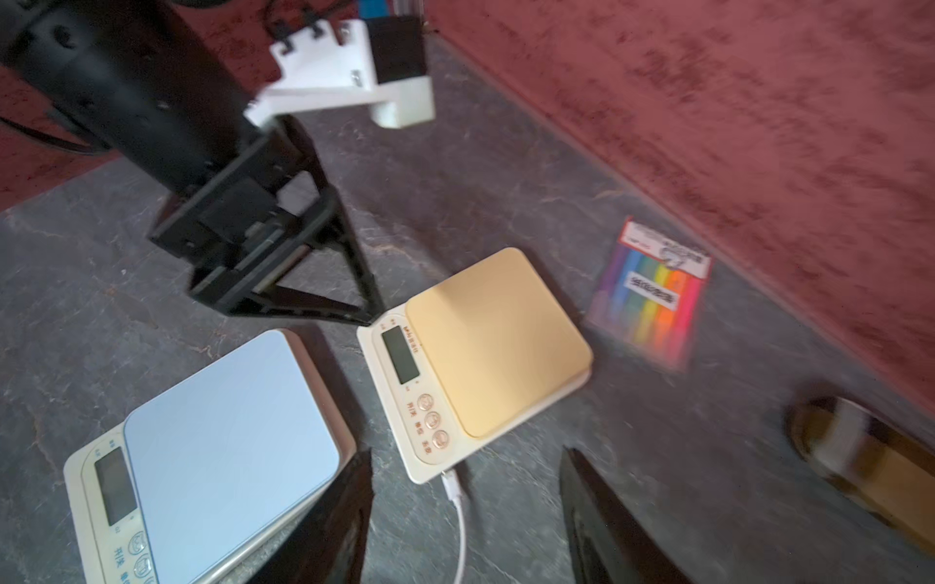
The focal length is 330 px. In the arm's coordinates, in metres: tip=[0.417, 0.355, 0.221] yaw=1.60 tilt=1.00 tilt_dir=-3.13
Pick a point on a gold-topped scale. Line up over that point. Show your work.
Gold-topped scale: pixel (495, 343)
Spot straight below the gripper: (455, 486)
Gap right in the picture ≈ 0.033 m
Gap up in the picture ≈ 0.099 m
Picture right, in the arm's axes = (cos(yaw), sin(yaw)) = (cos(1.60), sin(1.60)) = (-0.029, 1.000)
Picture up, in the arm's axes = (-sin(yaw), cos(yaw)) = (-1.000, -0.029)
Move = gap right * picture right + gap up * picture up = 0.033 * (-0.029, 1.000) + 0.099 * (-1.000, -0.029) = (-0.100, 0.030) m
Target = tip + move = (0.417, 0.355) + (-0.100, 0.030) = (0.317, 0.385) m
Length of the move = sqrt((-0.100)^2 + 0.030^2) = 0.104 m
Lined up already (within 0.02 m)? 0.104 >= 0.02, so no
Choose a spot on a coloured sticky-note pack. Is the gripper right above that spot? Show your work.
Coloured sticky-note pack: pixel (653, 298)
Spot straight below the gripper: (455, 486)
Gap right in the picture ≈ 0.191 m
Gap up in the picture ≈ 0.150 m
Picture right, in the arm's axes = (cos(yaw), sin(yaw)) = (cos(1.60), sin(1.60)) = (-0.029, 1.000)
Picture up, in the arm's axes = (-sin(yaw), cos(yaw)) = (-1.000, -0.029)
Move = gap right * picture right + gap up * picture up = 0.191 * (-0.029, 1.000) + 0.150 * (-1.000, -0.029) = (-0.156, 0.187) m
Target = tip + move = (0.417, 0.355) + (-0.156, 0.187) = (0.261, 0.542) m
Length of the move = sqrt((-0.156)^2 + 0.187^2) = 0.244 m
Lined up (within 0.02 m)? 0.244 >= 0.02, so no
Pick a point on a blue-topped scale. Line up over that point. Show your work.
Blue-topped scale: pixel (223, 439)
Spot straight below the gripper: (455, 486)
Gap right in the picture ≈ -0.172 m
Gap up in the picture ≈ 0.026 m
Picture right, in the arm's axes = (cos(yaw), sin(yaw)) = (cos(1.60), sin(1.60)) = (-0.029, 1.000)
Picture up, in the arm's axes = (-sin(yaw), cos(yaw)) = (-1.000, -0.029)
Move = gap right * picture right + gap up * picture up = -0.172 * (-0.029, 1.000) + 0.026 * (-1.000, -0.029) = (-0.021, -0.173) m
Target = tip + move = (0.417, 0.355) + (-0.021, -0.173) = (0.396, 0.182) m
Length of the move = sqrt((-0.021)^2 + (-0.173)^2) = 0.174 m
Lined up already (within 0.02 m)? 0.174 >= 0.02, so no
